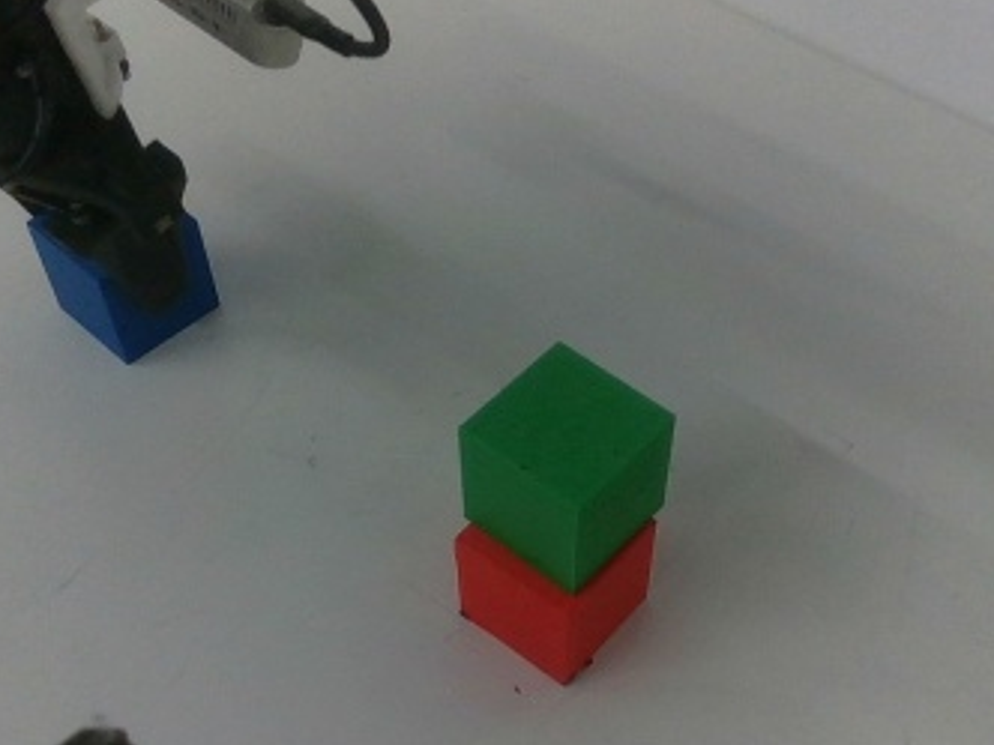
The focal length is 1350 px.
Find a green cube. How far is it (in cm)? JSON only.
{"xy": [567, 441], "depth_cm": 40.8}
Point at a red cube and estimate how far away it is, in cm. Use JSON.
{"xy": [555, 623], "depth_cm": 44.8}
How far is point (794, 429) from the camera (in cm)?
54.8
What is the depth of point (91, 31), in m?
0.464
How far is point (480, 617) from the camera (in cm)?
48.5
